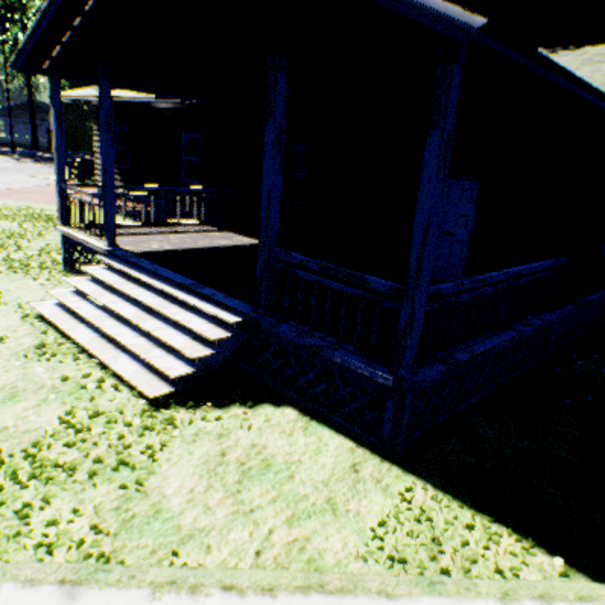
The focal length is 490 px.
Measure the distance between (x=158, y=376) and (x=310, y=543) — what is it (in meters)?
3.53

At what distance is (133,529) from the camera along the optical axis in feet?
14.7

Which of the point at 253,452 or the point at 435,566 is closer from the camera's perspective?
the point at 435,566

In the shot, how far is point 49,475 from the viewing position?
5068 millimetres

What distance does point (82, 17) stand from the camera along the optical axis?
384 inches

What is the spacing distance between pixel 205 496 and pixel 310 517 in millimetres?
1078

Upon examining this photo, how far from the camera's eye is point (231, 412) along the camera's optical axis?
6537mm

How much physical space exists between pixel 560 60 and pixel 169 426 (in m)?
11.5

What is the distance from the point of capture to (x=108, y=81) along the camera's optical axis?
31.7 feet

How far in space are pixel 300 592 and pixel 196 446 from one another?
2382 millimetres

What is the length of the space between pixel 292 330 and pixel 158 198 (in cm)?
1386

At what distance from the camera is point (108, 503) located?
480 centimetres

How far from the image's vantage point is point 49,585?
12.5ft

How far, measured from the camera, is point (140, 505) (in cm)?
480

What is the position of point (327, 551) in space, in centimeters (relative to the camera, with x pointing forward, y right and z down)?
(433, 24, 224)

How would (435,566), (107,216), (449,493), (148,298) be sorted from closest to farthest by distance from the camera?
(435,566), (449,493), (148,298), (107,216)

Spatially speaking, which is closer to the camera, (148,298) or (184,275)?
(148,298)

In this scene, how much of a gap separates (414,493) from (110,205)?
27.1ft

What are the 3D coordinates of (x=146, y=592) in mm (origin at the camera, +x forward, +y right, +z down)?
(3771, -1153, 2192)

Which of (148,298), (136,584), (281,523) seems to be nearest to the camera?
(136,584)

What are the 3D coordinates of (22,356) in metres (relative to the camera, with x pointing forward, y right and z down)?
(7.75, -4.16, 0.83)

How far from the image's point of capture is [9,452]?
549cm

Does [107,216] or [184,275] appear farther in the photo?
[107,216]
